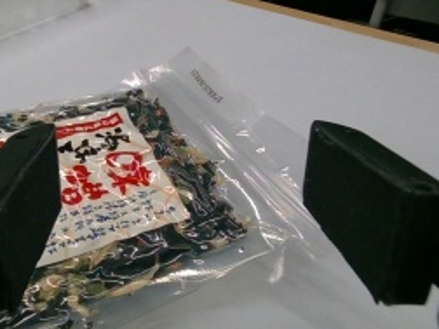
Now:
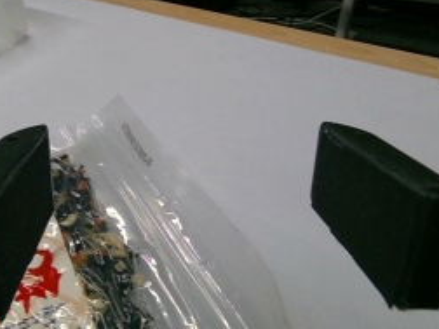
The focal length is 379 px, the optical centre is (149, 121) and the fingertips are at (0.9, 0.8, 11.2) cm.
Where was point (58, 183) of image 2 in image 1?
[137, 109]
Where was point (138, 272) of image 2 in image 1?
[218, 175]
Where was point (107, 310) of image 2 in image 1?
[193, 199]
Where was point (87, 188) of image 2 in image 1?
[165, 114]
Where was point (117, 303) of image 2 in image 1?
[203, 194]
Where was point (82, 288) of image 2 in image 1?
[171, 181]
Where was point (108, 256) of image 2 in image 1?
[191, 162]
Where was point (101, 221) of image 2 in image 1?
[180, 139]
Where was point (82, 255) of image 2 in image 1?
[167, 159]
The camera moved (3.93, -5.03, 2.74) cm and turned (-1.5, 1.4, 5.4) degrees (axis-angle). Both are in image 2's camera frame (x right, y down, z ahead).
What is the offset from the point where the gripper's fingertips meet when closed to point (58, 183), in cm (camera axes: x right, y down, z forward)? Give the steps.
In image 1: (137, 109)
Lens distortion: small
Without the rotation = (137, 109) rotated by (1.5, -1.4, -5.4) degrees = (126, 101)
Shift in y = 101 - 183 = -82 px
Pixels from centre = 101 - 121 = -20 px
Depth = (focal length * move down - pixels from centre * move ahead) / shift = (379 * (-5.03) - (-20) * 2.74) / (-82) = (-1906.37 - (-54.8)) / (-82) = -1851.57 / (-82) = 22.6 cm
Right of the camera = (x - centre x) * depth / focal length = (58 - 149) * 22.6 / 379 = -5.4 cm
Down from the camera = (y - centre y) * depth / focal length = (183 - 121) * 22.6 / 379 = 3.7 cm
Offset = (right, down, depth) - fingertips = (-5.4, 3.7, 22.6) - (0.9, 0.8, 11.2) = (-6.3, 2.9, 11.4) cm
Would the fingertips close on that exact spot? no
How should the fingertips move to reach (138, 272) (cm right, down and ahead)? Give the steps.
In image 1: (218, 175)
Lens distortion: small
Without the rotation = (218, 175) rotated by (1.5, -1.4, -5.4) degrees = (213, 158)
Shift in y = 158 - 272 = -114 px
Pixels from centre = 158 - 121 = 37 px
Depth = (focal length * move down - pixels from centre * move ahead) / shift = (379 * (-5.03) - 37 * 2.74) / (-114) = (-1906.37 - 101.38) / (-114) = -2007.75 / (-114) = 17.6 cm
Right of the camera = (x - centre x) * depth / focal length = (138 - 149) * 17.6 / 379 = -0.5 cm
Down from the camera = (y - centre y) * depth / focal length = (272 - 121) * 17.6 / 379 = 7.0 cm
Offset = (right, down, depth) - fingertips = (-0.5, 7.0, 17.6) - (0.9, 0.8, 11.2) = (-1.4, 6.2, 6.4) cm
Would the fingertips close on that exact spot? no
